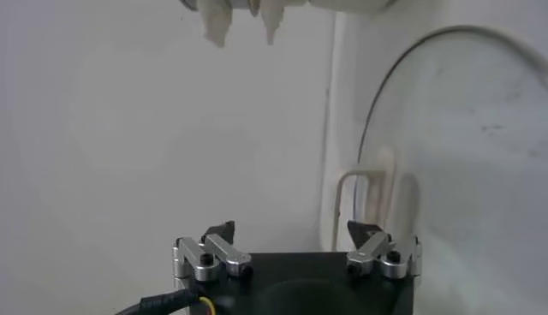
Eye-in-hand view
### How far back from the lens is point <238, 95>?
1: 60.8 centimetres
2: 108.2 centimetres
3: 34.1 centimetres
4: 19.2 centimetres
1: 60.8 centimetres

### Say the depth of point <134, 133>.
1: 61.7 centimetres
2: 91.1 centimetres
3: 41.8 centimetres
4: 134.4 centimetres
1: 61.7 centimetres

### Could you work out the distance between point <114, 108> and point <395, 225>?
1: 41.2 centimetres
2: 60.1 centimetres
3: 87.6 centimetres
4: 127.8 centimetres
2: 60.1 centimetres

### distance point <147, 116> and point <238, 95>
1: 37.4 centimetres
2: 20.4 centimetres
2: 20.4 centimetres

### please estimate depth for point <114, 108>
1: 128.5 centimetres
2: 60.6 centimetres
2: 60.6 centimetres

